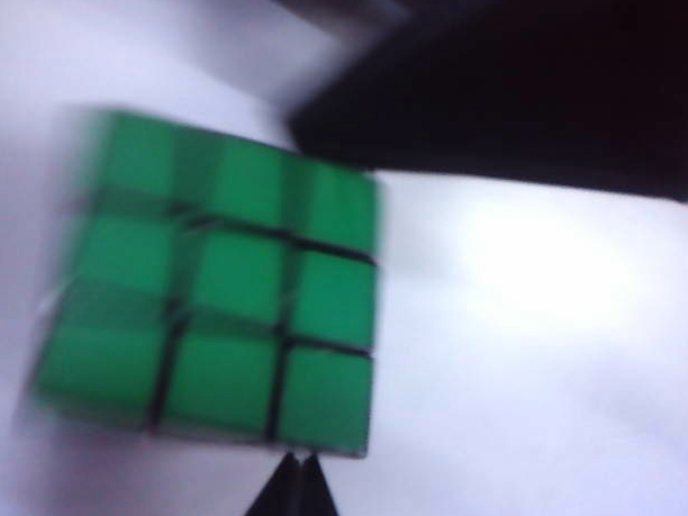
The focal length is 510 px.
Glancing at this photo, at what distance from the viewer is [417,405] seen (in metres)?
0.163

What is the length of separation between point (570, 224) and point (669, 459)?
0.103 meters

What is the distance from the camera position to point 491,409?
175mm

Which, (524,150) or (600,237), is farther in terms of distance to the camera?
(600,237)

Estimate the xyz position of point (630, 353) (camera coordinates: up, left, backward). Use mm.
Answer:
(-40, -121, -215)

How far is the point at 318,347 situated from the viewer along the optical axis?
0.089 meters

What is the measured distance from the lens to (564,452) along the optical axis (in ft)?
0.596

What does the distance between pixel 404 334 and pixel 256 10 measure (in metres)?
0.131

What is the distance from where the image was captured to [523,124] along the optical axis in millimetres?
104

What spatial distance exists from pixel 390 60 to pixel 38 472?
118 mm

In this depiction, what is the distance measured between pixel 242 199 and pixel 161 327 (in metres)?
0.026

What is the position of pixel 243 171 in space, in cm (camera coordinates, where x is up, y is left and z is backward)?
(1.5, 1.8, -9.1)

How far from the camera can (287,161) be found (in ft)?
0.316

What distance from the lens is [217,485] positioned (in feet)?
0.429

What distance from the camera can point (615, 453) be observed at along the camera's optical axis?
19.2 cm

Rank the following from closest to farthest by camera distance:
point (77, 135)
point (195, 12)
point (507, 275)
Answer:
point (77, 135) < point (195, 12) < point (507, 275)

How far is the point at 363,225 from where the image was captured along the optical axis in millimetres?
101

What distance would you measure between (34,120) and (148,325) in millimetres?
98

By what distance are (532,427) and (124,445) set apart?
0.132m

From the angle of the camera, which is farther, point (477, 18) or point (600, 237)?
point (600, 237)

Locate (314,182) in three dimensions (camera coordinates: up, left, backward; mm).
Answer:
(14, 6, -98)

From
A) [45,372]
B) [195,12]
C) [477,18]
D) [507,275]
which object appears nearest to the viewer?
[45,372]

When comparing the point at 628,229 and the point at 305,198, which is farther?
the point at 628,229
